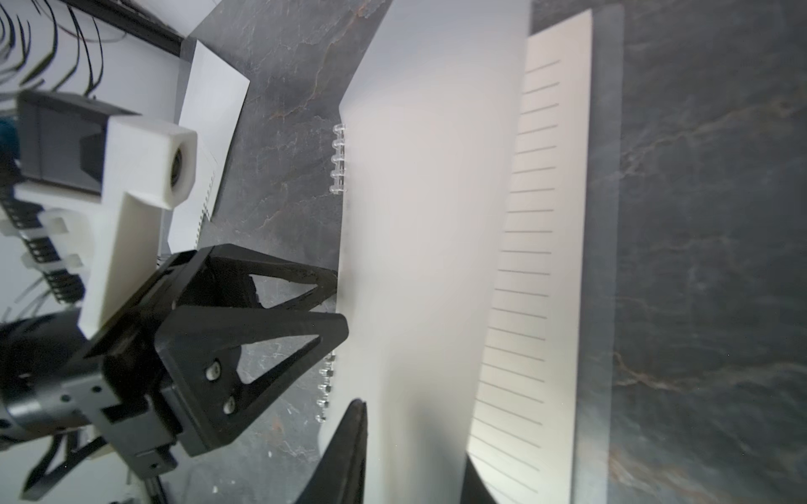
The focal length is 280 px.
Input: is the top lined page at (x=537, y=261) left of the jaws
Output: No
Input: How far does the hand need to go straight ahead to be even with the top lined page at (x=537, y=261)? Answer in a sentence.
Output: Ignoring sideways offset, the top lined page at (x=537, y=261) is ahead of the fingertips along the gripper's pointing direction by 4.3 cm.
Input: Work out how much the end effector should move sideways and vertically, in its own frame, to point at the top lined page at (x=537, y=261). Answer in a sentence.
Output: Aligning the claw with the top lined page at (x=537, y=261) in the gripper's own frame takes 5.9 cm right and 3.1 cm up.
